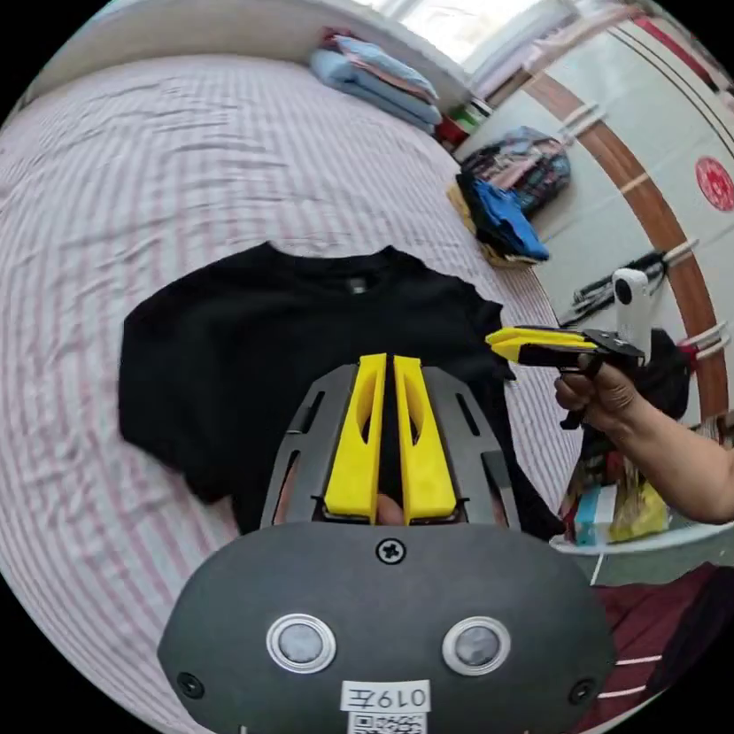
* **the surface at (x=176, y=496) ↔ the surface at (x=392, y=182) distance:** 0.778 metres
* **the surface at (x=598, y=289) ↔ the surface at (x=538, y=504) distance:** 1.528 metres
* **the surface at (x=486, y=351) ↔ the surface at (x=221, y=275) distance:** 0.502 metres
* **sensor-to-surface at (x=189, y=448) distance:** 0.210 metres
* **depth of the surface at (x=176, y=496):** 0.198 metres
